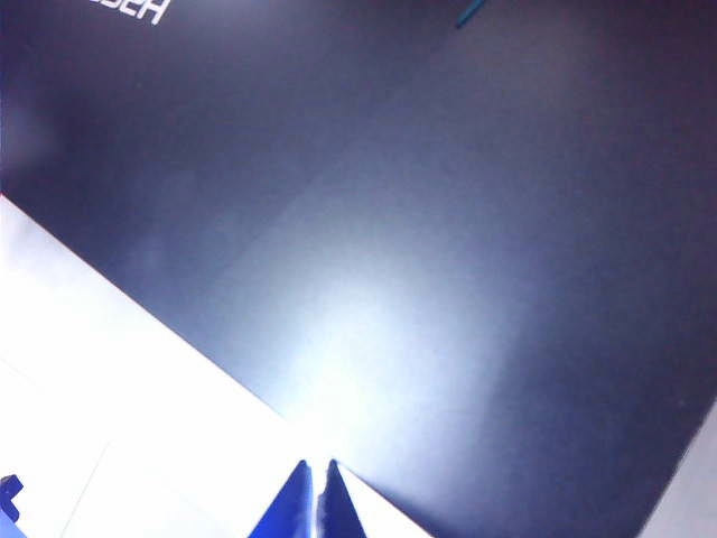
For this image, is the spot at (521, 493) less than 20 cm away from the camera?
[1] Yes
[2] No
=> 1
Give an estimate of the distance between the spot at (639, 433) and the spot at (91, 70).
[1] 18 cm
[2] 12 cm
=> 1
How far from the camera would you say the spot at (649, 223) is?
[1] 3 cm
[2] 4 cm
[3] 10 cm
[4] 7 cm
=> 3
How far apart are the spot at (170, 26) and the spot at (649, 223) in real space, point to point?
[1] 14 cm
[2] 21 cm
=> 1
